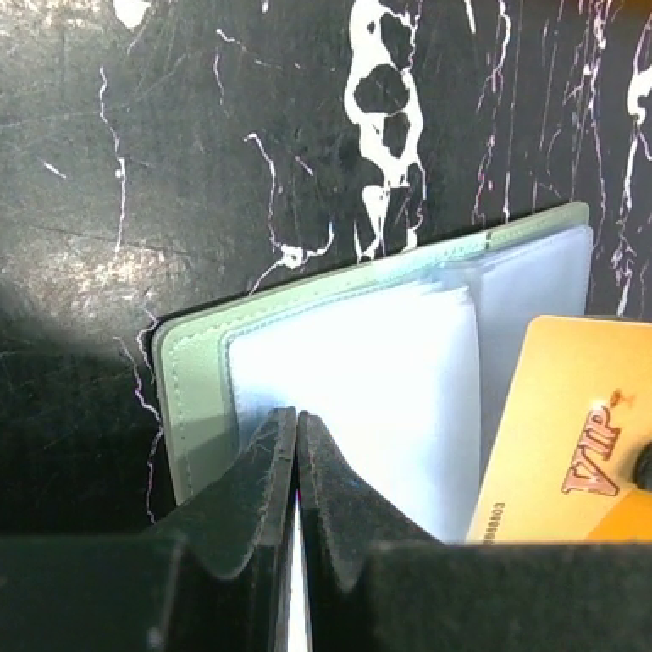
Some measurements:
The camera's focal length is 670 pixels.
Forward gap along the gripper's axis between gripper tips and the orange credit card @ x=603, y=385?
1.5 centimeters or so.
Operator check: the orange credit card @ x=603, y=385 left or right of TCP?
The answer is right.
